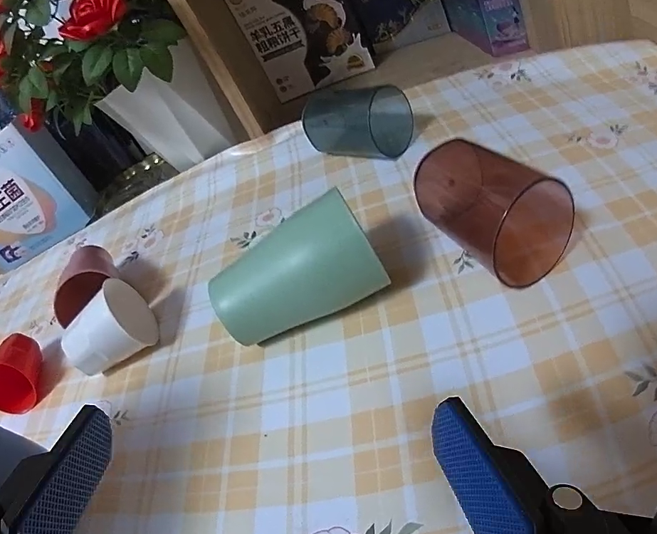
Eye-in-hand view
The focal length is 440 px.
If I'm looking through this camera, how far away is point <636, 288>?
about 223 millimetres
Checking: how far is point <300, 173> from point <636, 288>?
about 342 millimetres
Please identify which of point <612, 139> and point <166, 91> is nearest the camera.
point <612, 139>
